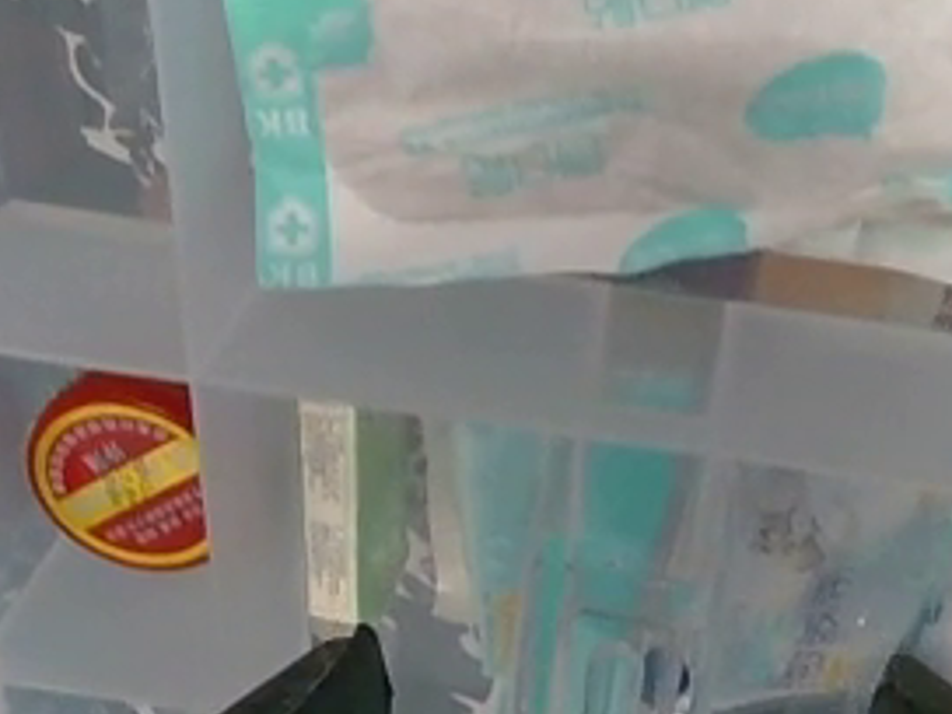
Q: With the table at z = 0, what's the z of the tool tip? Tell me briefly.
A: The drop is 4.9 in.
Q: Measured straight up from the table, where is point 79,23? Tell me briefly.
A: Its height is 0.0 in.
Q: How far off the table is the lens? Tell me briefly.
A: The camera is at 9.1 in.
